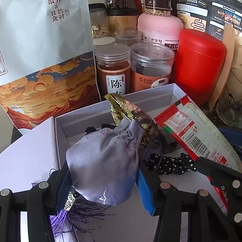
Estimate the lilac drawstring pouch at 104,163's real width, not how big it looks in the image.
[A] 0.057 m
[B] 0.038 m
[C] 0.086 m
[A] 0.057 m

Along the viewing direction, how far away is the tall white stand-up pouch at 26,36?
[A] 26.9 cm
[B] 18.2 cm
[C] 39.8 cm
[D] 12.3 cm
[D] 12.3 cm

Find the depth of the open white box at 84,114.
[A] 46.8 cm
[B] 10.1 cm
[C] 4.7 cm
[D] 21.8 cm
[D] 21.8 cm

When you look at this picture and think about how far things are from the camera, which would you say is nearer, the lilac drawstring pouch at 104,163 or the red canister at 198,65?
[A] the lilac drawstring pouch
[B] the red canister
[A] the lilac drawstring pouch

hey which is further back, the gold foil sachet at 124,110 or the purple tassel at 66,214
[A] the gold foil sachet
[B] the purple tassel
[A] the gold foil sachet

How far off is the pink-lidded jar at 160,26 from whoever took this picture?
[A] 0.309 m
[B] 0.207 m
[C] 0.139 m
[B] 0.207 m

